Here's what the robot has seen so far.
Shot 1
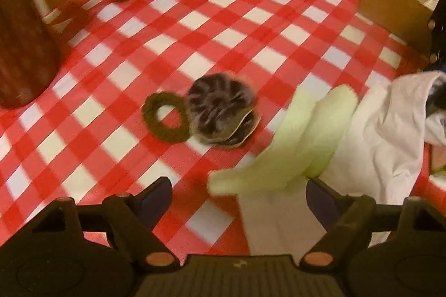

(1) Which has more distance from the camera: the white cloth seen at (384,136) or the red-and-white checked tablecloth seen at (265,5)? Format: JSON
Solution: {"value": "red-and-white checked tablecloth"}
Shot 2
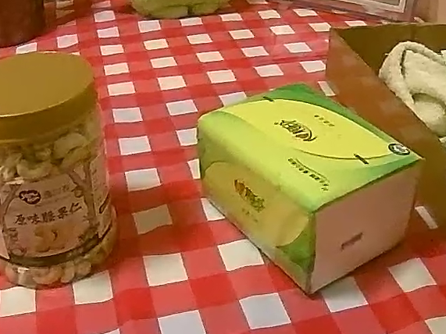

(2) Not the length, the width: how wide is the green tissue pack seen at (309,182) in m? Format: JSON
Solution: {"value_m": 0.145}
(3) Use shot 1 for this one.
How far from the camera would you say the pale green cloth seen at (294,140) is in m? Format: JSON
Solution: {"value_m": 0.225}
